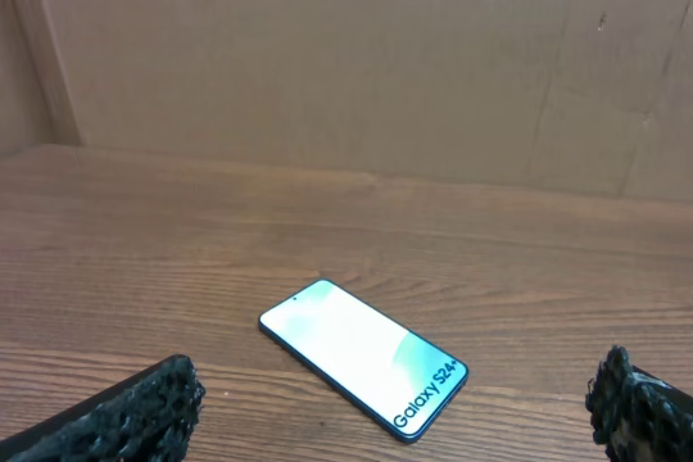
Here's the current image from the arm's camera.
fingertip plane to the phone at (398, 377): 0.145m
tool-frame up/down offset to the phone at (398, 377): down by 0.147m
